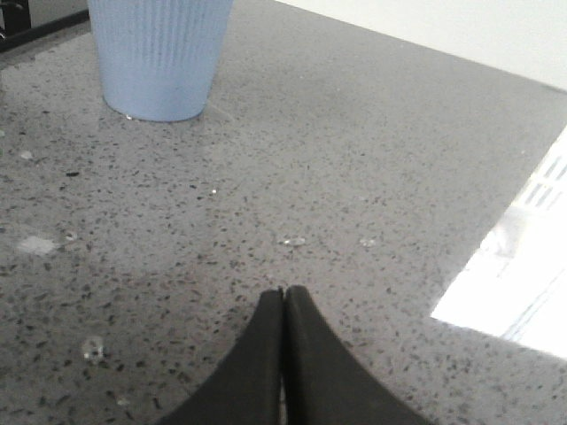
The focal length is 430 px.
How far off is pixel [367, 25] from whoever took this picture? 504 millimetres.
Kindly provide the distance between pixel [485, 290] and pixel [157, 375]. 143 millimetres.
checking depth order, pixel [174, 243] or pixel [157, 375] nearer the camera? Pixel [157, 375].
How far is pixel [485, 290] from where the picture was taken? 194 millimetres.
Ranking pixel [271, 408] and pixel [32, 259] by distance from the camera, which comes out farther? Pixel [32, 259].
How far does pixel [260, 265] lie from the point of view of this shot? 172 millimetres.
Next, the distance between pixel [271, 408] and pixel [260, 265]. 108 millimetres.
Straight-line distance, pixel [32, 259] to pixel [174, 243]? 47 millimetres.
